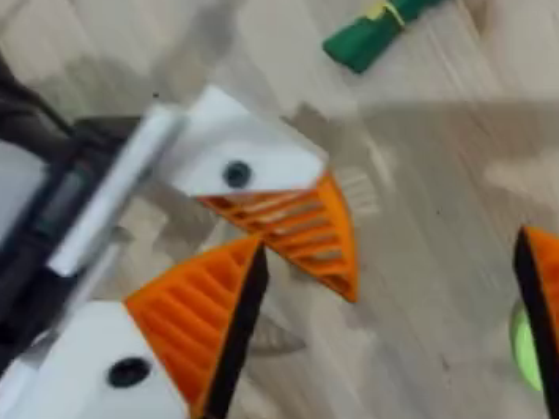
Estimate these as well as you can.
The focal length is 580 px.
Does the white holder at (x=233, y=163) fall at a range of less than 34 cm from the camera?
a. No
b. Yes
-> b. Yes
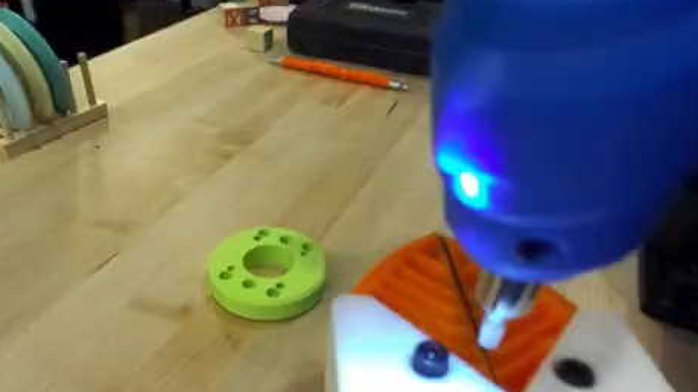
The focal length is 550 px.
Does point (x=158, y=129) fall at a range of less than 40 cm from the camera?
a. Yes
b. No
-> b. No
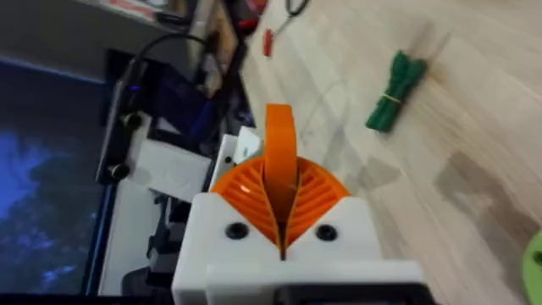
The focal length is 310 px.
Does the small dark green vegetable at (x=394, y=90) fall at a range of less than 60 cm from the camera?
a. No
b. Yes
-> b. Yes
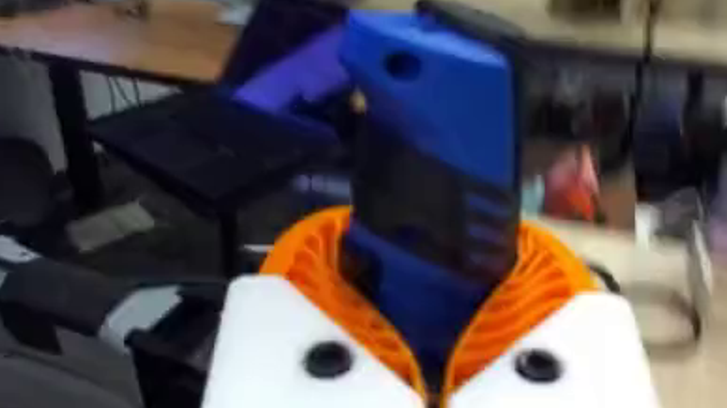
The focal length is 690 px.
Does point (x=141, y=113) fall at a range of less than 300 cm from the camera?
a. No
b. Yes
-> b. Yes
